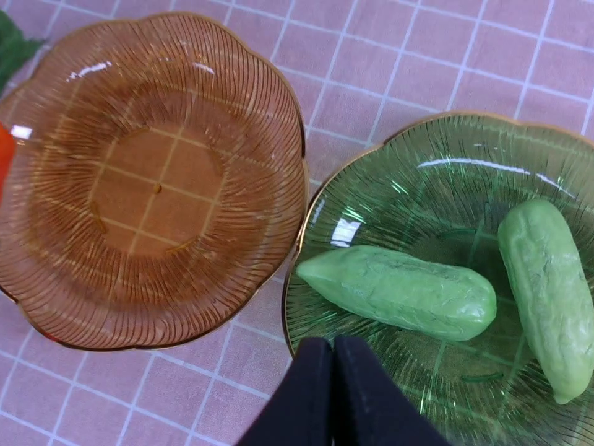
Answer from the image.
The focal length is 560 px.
pixel <243, 49> z-depth: 42cm.
pixel <489, 399> distance from lens: 38cm.
pixel <206, 171> depth value: 44cm.
pixel <489, 399>–pixel <206, 171> distance: 26cm.
pixel <229, 158> observed depth: 43cm.
